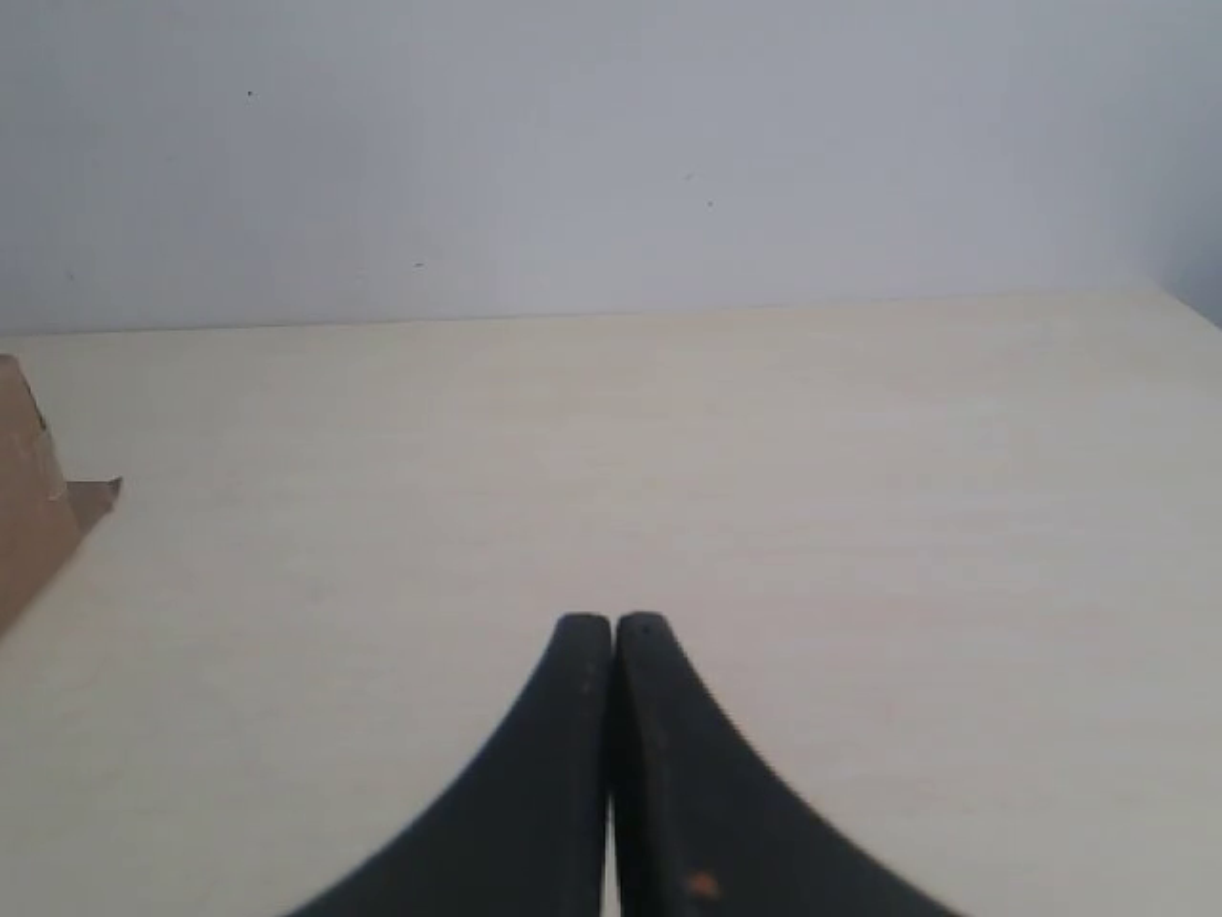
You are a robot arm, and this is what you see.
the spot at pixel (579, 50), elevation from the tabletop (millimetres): 184
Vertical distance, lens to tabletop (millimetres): 286
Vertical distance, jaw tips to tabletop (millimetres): 197
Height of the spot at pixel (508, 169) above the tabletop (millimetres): 110
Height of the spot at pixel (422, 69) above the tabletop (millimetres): 175
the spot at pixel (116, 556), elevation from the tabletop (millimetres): 0
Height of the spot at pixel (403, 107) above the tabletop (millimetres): 151
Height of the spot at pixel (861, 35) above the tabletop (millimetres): 188
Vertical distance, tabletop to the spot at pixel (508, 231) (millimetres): 66
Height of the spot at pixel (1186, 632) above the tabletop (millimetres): 0
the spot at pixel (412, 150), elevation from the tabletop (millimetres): 124
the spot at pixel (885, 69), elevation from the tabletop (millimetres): 167
